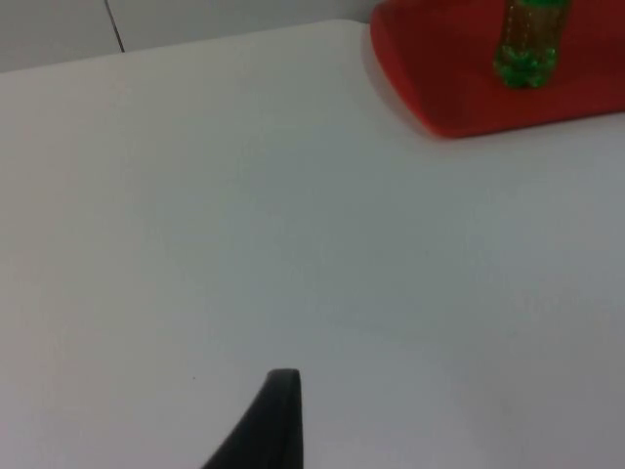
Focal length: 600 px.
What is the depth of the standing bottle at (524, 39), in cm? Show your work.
True size ≈ 5.9 cm
Endpoints: (500, 35), (558, 47)
Size in pixels = √((558 - 500)² + (47 - 35)²) = 59 px
Depth = focal length × true size / size in pixels = 600 × 5.9 / 59 = 60.0 cm
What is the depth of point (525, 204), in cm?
54.2
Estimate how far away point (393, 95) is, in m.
0.653
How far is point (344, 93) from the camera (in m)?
0.659
